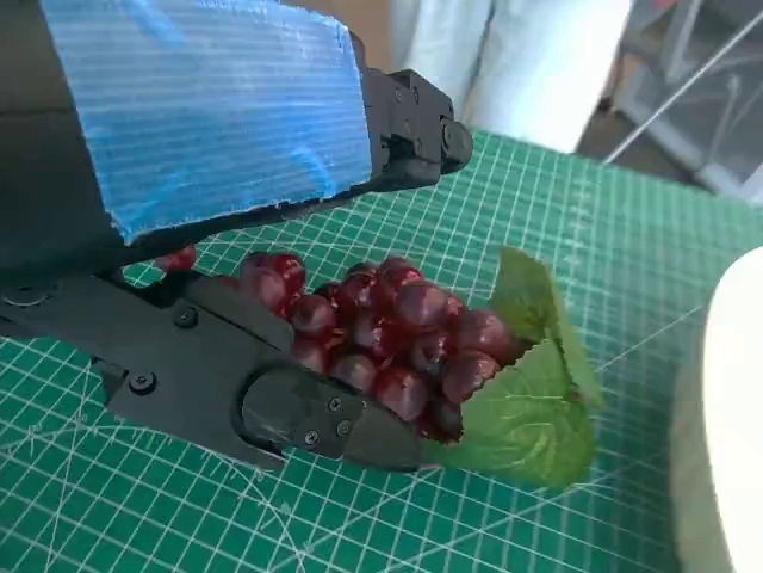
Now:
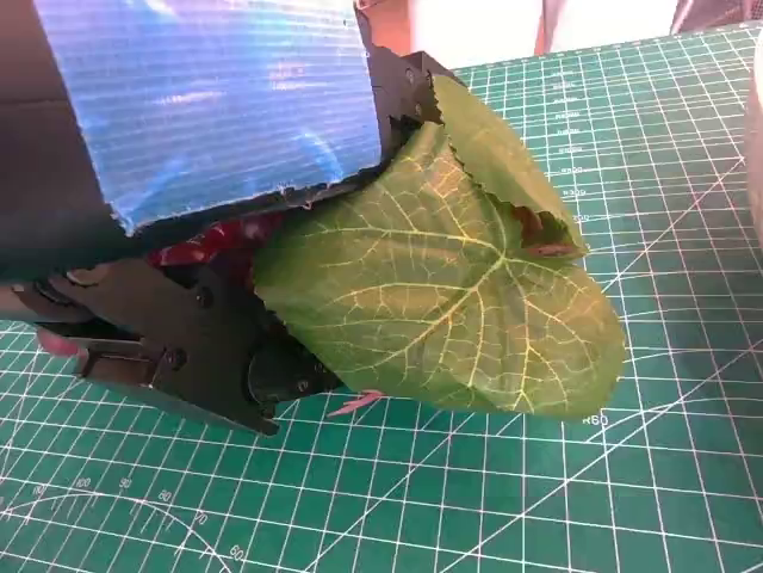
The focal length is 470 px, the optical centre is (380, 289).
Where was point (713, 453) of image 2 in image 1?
[598, 521]
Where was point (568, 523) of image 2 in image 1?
[508, 543]
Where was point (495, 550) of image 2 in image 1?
[461, 548]
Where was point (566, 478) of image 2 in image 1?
[513, 514]
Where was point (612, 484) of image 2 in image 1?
[540, 526]
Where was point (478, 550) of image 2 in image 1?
[450, 546]
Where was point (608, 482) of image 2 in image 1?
[537, 524]
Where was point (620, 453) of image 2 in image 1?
[550, 508]
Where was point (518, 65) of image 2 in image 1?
[553, 154]
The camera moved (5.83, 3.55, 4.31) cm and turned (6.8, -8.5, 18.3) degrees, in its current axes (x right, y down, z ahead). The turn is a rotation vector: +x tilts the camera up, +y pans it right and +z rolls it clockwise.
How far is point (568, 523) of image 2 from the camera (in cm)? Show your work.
Match in image 1: (508, 543)
Lens distortion: small
With the camera's turn undone = (508, 543) rotated by (-6.8, 8.5, -18.3) degrees = (694, 566)
Disparity in x = 694 − 568 = 126 px
Pixels from centre = 694 − 380 = 314 px
Depth = (focal length × move right − pixels from centre × move ahead) ÷ disparity = (470 × 5.83 − 314 × 4.31) ÷ 126 = (2740.1 − 1353.34) ÷ 126 = 1386.76 ÷ 126 = 11.0 cm
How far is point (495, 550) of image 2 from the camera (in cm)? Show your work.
Match in image 1: (461, 548)
Lens distortion: small
With the camera's turn undone = (461, 548) rotated by (-6.8, 8.5, -18.3) degrees = (642, 585)
Disparity in x = 642 − 495 = 147 px
Pixels from centre = 642 − 380 = 262 px
Depth = (focal length × move right − pixels from centre × move ahead) ÷ disparity = (470 × 5.83 − 262 × 4.31) ÷ 147 = (2740.1 − 1129.22) ÷ 147 = 1610.88 ÷ 147 = 11.0 cm
